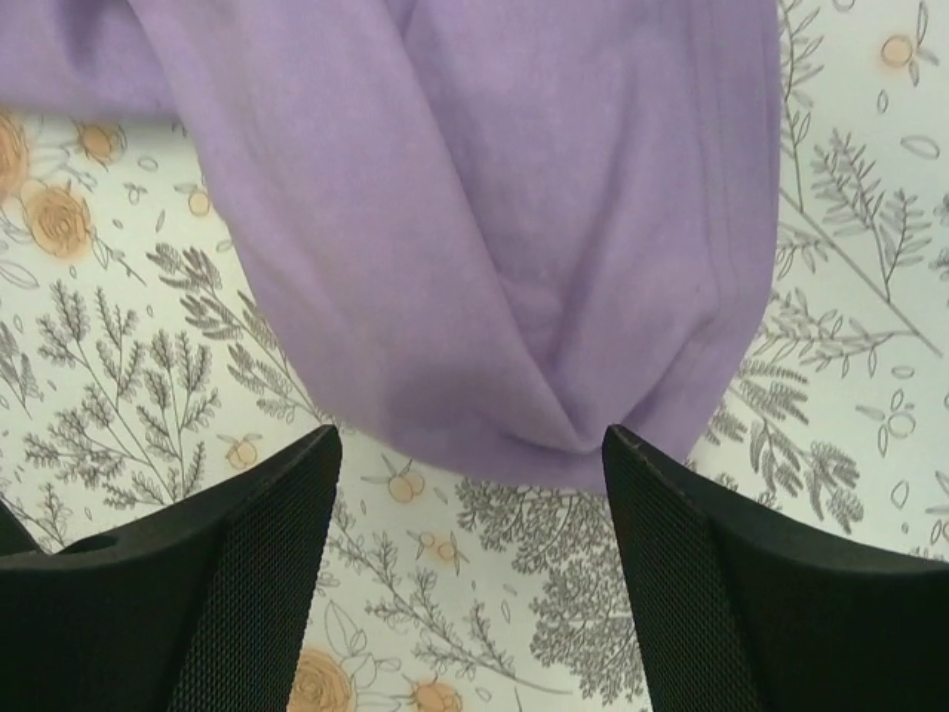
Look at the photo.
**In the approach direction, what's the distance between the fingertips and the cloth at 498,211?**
0.086 meters.

